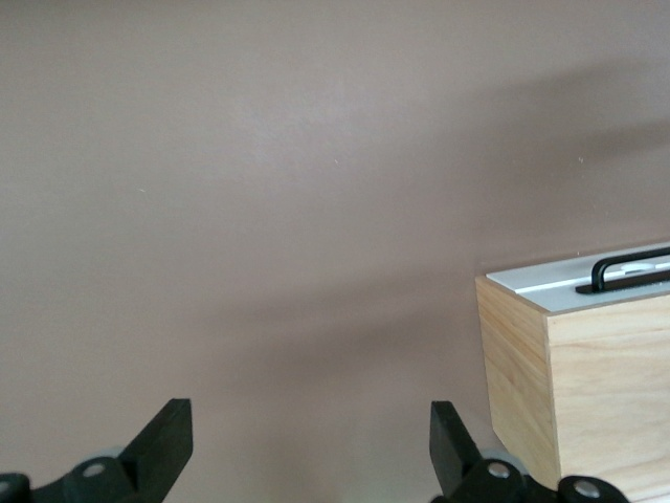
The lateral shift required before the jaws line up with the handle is 29.7 cm to the right.
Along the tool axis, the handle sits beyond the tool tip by 28.4 cm.
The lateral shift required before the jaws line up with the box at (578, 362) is 25.6 cm to the right.
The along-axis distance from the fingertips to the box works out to 24.3 cm.
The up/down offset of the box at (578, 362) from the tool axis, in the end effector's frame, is 6.8 cm down.
